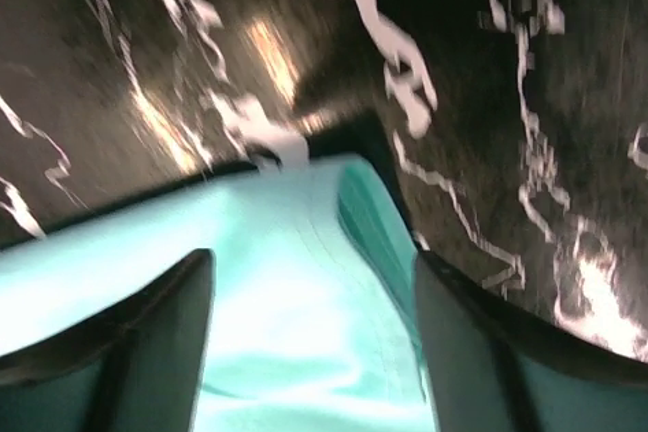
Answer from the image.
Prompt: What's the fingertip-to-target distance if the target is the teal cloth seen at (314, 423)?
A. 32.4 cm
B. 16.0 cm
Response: B

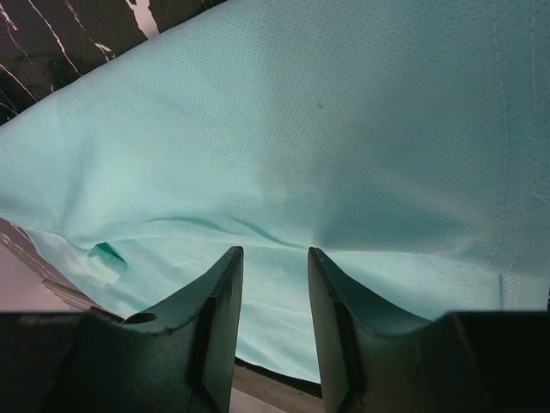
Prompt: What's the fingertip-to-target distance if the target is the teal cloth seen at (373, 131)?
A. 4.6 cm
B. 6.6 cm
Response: B

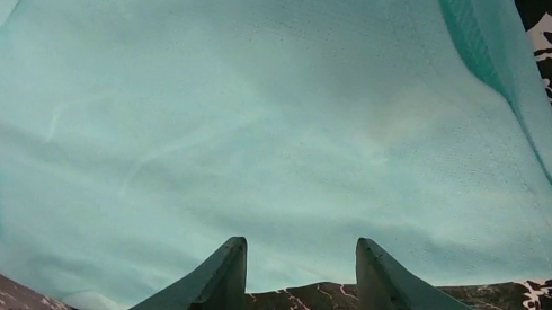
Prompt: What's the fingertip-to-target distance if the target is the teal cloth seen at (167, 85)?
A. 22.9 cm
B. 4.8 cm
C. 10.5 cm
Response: C

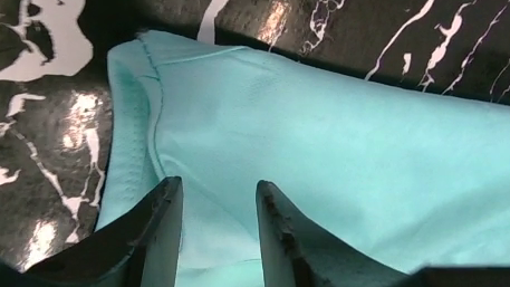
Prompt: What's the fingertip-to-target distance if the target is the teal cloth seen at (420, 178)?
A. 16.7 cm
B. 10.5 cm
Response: A

